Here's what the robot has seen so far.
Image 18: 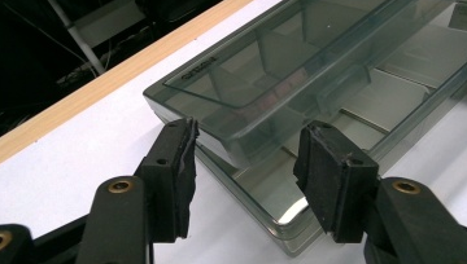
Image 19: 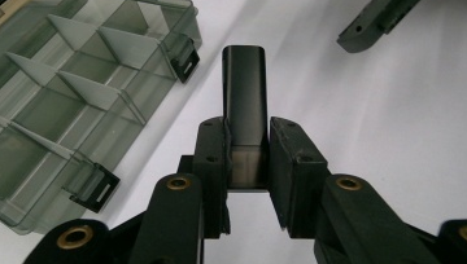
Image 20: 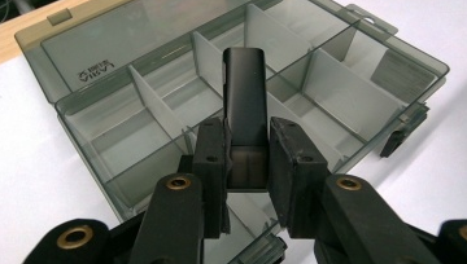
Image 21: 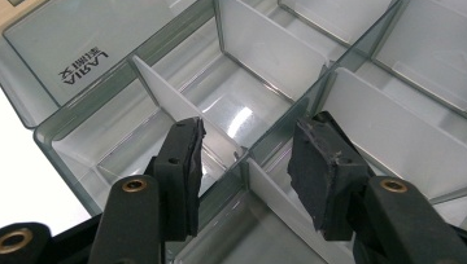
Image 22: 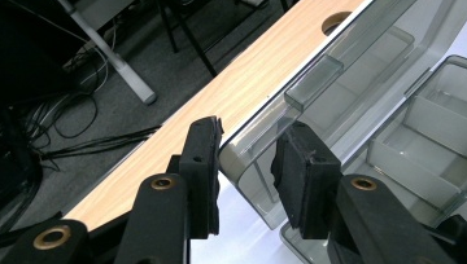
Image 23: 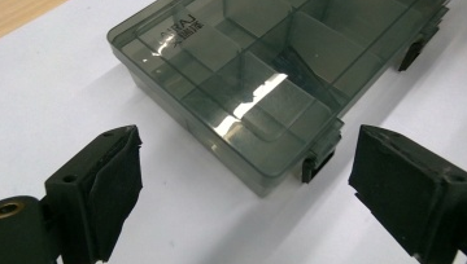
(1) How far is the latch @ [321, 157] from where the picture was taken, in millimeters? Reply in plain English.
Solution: It's roughly 149 mm from the lens.
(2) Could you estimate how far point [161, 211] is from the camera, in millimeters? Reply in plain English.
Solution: Maybe 163 mm.
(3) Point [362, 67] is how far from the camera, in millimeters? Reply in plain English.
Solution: I'd estimate 157 mm.
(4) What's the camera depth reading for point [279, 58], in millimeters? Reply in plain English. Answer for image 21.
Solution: The camera is 128 mm from point [279, 58].
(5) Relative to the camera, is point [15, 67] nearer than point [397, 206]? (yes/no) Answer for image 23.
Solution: no
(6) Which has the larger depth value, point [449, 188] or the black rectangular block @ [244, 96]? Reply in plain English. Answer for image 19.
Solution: The more distant is point [449, 188].
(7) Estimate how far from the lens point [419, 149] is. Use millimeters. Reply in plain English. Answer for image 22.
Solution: Maybe 235 mm.
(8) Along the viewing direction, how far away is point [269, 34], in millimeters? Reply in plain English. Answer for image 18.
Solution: I'd say 222 mm.
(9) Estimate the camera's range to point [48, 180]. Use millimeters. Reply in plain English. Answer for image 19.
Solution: Roughly 205 mm.
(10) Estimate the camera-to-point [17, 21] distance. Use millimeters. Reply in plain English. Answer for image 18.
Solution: It's 1336 mm away.
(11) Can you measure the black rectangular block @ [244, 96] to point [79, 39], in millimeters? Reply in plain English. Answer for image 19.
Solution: Roughly 223 mm.
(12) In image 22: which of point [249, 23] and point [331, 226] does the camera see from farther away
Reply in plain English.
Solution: Point [249, 23], it's more distant.
